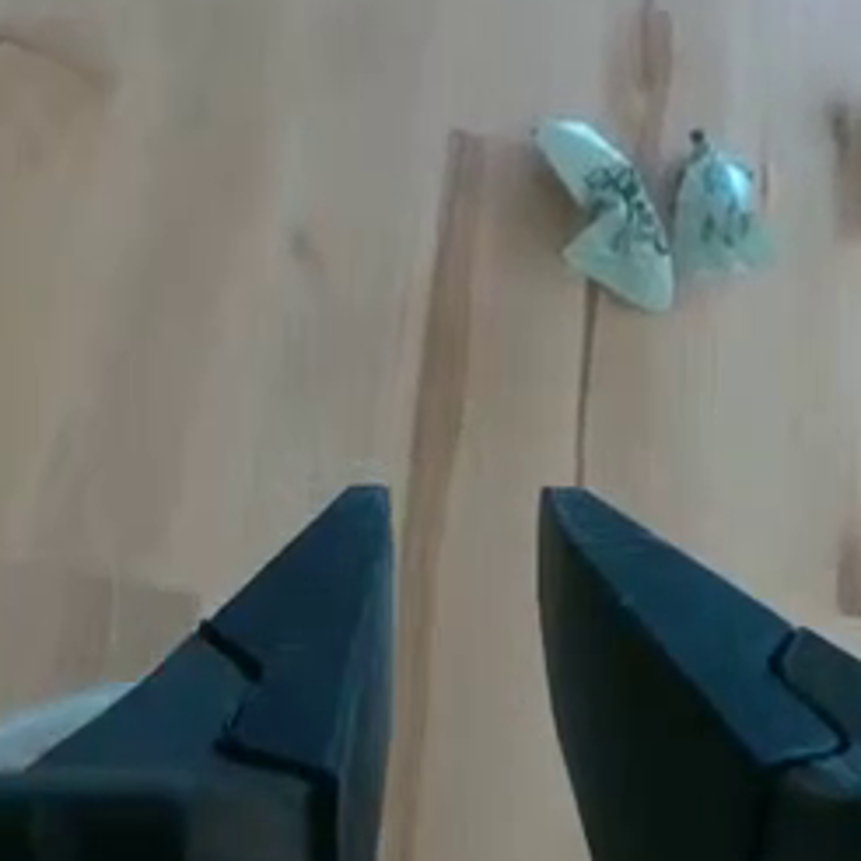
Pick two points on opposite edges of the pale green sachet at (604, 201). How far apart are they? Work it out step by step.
Real size ≈ 5.0 cm
Opposite edges: (585, 123), (630, 303)
Apparent size = sqrt((630 - 585)^2 + (303 - 123)^2) = 186 px
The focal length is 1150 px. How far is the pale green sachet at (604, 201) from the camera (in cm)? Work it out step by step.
Distance = focal length * real size / apparent size = 1150 * 5.0 / 186 = 30.9 cm
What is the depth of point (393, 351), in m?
0.28
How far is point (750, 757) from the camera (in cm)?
6.4
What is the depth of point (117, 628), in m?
0.24
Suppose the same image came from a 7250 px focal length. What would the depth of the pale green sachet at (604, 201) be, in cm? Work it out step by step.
Distance = focal length * real size / apparent size = 7250 * 5.0 / 186 = 194.9 cm
